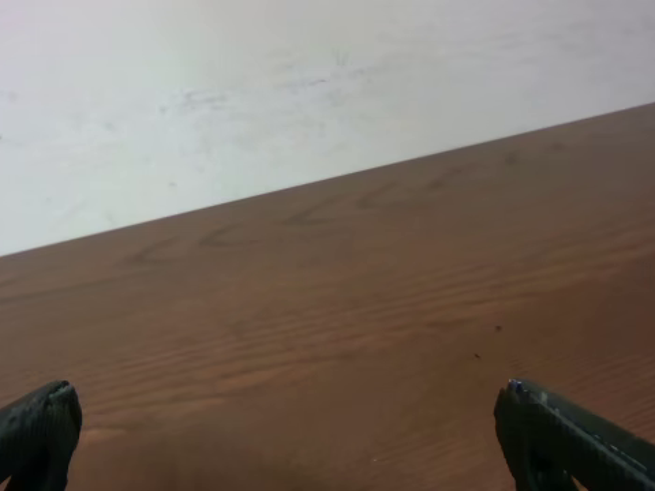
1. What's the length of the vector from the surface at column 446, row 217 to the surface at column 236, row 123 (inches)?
Approximately 11.3 inches.
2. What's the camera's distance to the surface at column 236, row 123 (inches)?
Close to 22.2 inches.
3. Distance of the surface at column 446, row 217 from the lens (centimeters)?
It's 52.6 centimeters away.
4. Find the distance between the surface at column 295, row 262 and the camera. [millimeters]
464 millimeters or so.
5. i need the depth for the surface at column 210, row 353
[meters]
0.353 meters or so.
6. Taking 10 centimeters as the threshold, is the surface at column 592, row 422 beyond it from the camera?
no
